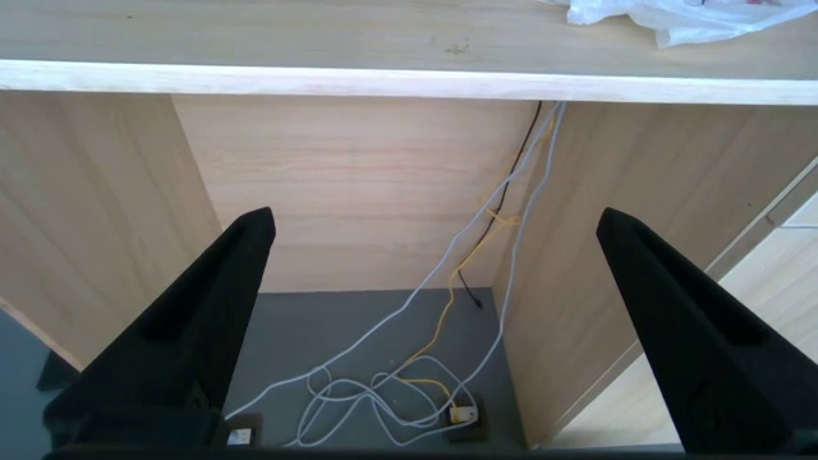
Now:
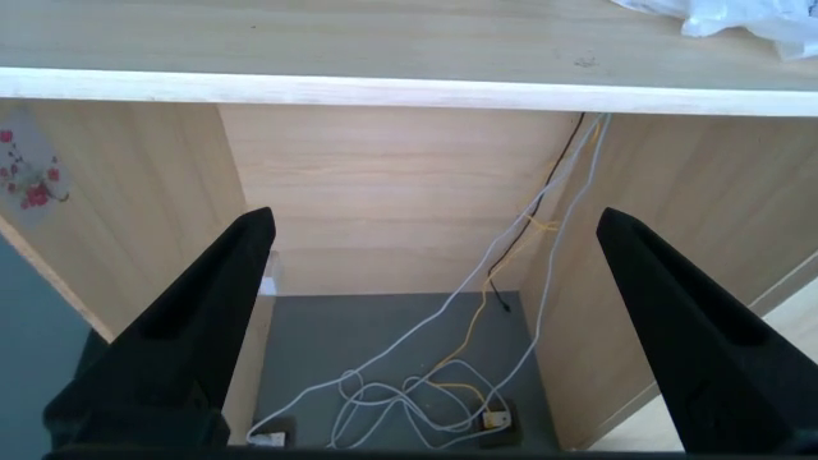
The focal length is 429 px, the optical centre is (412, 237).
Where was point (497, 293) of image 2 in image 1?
[468, 289]
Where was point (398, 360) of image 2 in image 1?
[367, 356]
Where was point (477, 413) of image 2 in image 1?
[443, 408]
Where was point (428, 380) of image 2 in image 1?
[397, 375]
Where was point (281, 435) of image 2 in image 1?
[247, 431]
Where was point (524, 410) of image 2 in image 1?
[491, 405]
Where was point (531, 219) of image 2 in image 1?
[494, 214]
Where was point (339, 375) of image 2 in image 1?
[306, 370]
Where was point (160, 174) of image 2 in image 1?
[101, 168]
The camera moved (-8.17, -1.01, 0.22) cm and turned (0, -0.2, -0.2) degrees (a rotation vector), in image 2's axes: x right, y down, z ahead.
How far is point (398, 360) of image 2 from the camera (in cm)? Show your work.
Same point in image 1: (367, 356)
Lens distortion: small
Without the rotation = (367, 356) rotated by (0, 0.2, 0.2) degrees = (368, 356)
Shift in x = 368 − 398 = -30 px
Pixels from centre = 368 − 412 = -44 px
Depth = (focal length × move right − pixels from centre × move ahead) / shift = (429 × (-8.17) − (-44) × 0.22) / (-30) = (-3504.93 − (-9.68)) / (-30) = -3495.25 / (-30) = 116.5 cm
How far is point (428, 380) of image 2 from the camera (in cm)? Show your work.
Same point in image 1: (397, 375)
Lens distortion: small
Without the rotation = (397, 375) rotated by (0, 0.2, 0.2) degrees = (398, 375)
Shift in x = 398 − 428 = -30 px
Pixels from centre = 398 − 412 = -14 px
Depth = (focal length × move right − pixels from centre × move ahead) / shift = (429 × (-8.17) − (-14) × 0.22) / (-30) = (-3504.93 − (-3.08)) / (-30) = -3501.85 / (-30) = 116.7 cm
